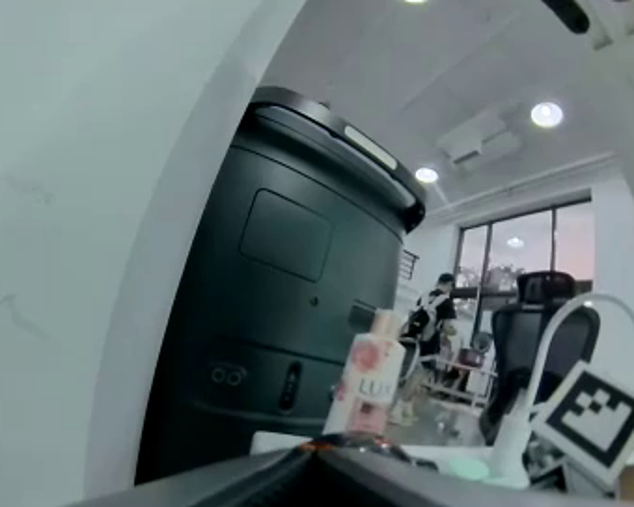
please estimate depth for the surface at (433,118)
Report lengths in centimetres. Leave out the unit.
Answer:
511.7
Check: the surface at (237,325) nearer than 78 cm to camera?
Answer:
Yes
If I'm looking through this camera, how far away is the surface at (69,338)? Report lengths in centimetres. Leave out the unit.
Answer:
10.4
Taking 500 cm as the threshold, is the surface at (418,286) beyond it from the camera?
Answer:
Yes
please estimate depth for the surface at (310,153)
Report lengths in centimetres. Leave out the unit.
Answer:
52.8
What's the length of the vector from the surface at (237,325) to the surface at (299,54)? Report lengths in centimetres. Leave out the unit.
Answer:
570.0
